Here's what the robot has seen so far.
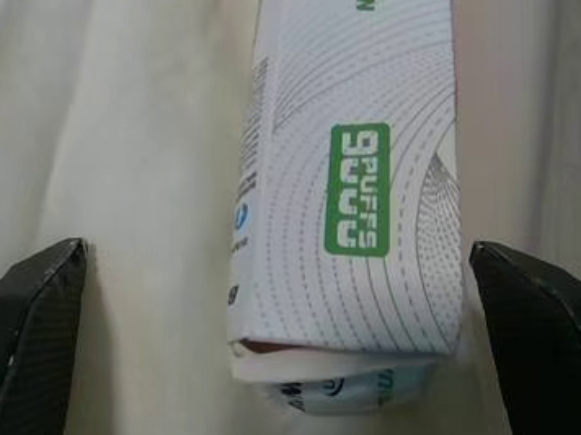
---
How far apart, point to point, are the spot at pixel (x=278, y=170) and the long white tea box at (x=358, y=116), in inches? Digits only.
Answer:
0.6
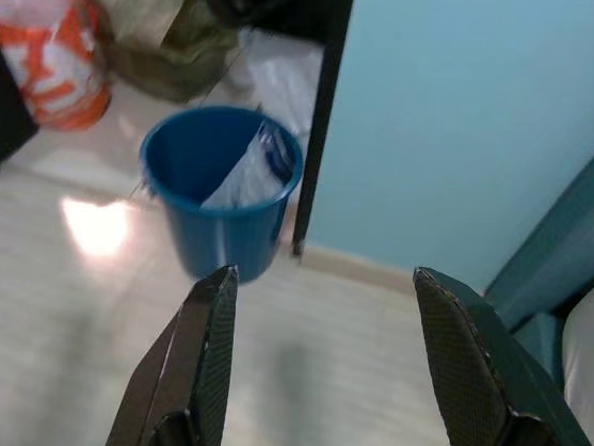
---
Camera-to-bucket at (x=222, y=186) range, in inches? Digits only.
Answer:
38.2
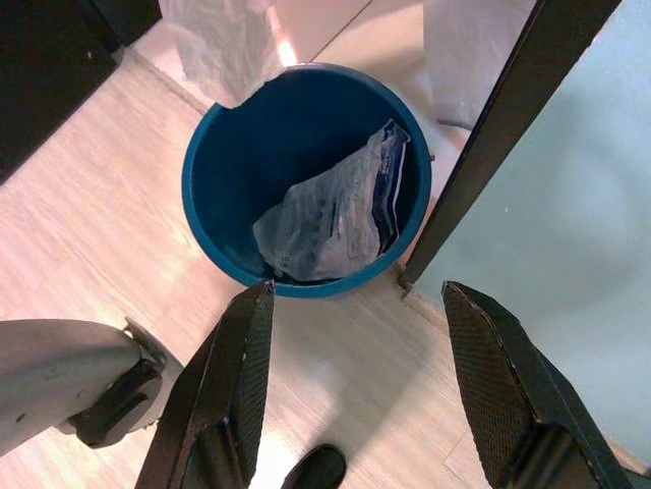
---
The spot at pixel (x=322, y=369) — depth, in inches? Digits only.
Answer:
26.9
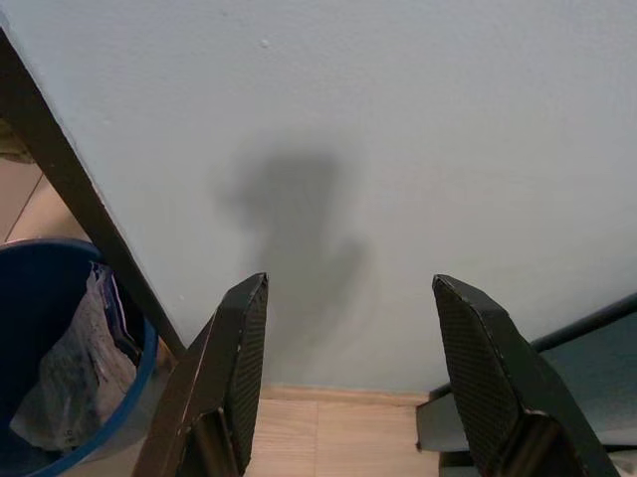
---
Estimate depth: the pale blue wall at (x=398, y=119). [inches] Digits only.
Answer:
7.8
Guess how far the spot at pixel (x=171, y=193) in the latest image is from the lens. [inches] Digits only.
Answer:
9.4
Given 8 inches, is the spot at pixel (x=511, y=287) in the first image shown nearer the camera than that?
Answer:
Yes
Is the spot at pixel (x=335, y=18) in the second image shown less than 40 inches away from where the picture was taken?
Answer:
Yes
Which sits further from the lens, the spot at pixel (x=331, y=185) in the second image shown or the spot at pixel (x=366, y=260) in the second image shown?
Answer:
spot at pixel (x=366, y=260) in the second image shown
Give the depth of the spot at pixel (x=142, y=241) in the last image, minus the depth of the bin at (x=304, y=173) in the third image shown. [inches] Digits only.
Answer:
-17.4
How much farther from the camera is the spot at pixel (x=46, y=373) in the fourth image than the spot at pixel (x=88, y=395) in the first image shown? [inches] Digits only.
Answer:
24.3
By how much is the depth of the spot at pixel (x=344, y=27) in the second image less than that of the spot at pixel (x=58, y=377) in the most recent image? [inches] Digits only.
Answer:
4.2
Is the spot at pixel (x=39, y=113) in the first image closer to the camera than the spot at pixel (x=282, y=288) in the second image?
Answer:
Yes
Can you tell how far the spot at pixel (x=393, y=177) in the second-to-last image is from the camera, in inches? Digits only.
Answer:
19.5
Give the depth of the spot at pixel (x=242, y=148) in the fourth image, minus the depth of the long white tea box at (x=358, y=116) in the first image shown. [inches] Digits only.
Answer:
4.1
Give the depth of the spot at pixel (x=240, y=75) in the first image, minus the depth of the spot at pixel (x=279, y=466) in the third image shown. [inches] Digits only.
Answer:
-20.2
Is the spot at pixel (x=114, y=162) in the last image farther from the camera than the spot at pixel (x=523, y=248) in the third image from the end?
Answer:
No
